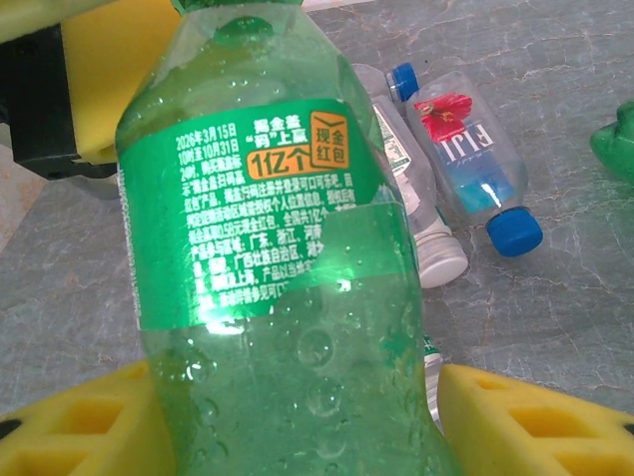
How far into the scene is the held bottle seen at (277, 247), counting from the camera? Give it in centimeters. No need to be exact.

6 cm

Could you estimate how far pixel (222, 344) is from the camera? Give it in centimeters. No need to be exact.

6 cm

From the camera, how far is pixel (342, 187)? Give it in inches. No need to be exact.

3 in

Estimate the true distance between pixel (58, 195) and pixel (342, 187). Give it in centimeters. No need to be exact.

61 cm

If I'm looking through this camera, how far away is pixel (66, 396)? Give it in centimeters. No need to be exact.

7 cm

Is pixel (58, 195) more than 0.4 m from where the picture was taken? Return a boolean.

True

